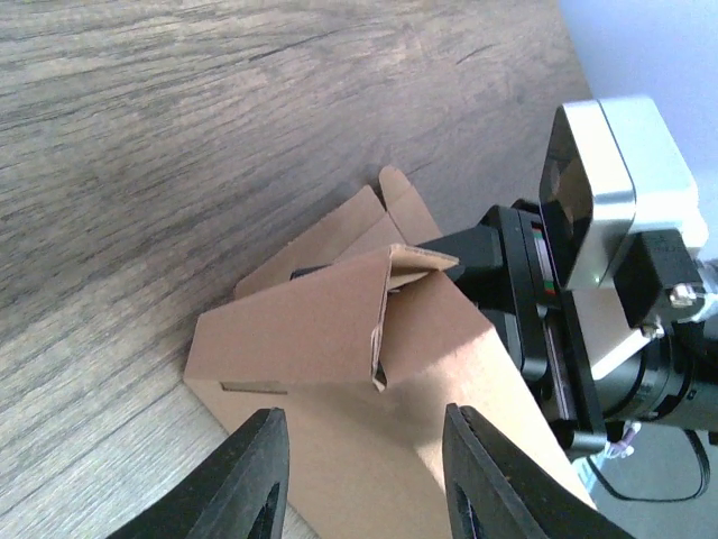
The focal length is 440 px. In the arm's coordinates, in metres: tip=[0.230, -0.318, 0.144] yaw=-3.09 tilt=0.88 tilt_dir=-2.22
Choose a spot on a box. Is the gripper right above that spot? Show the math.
Box: pixel (362, 345)
Spot straight below the gripper: (191, 397)
Gap right in the picture ~ 0.002 m
Gap up in the picture ~ 0.019 m
Picture right, in the arm's axes = (cos(yaw), sin(yaw)) = (cos(-3.09), sin(-3.09)) = (-0.999, -0.052)
Picture up, in the arm's axes = (-sin(yaw), cos(yaw)) = (0.052, -0.999)
Move = gap right * picture right + gap up * picture up = 0.002 * (-0.999, -0.052) + 0.019 * (0.052, -0.999) = (-0.001, -0.019) m
Target = tip + move = (0.230, -0.318) + (-0.001, -0.019) = (0.229, -0.337) m
Distance to move = sqrt((-0.001)**2 + (-0.019)**2) = 0.019 m
Lined up (within 0.02 m)? 0.019 < 0.02, so yes
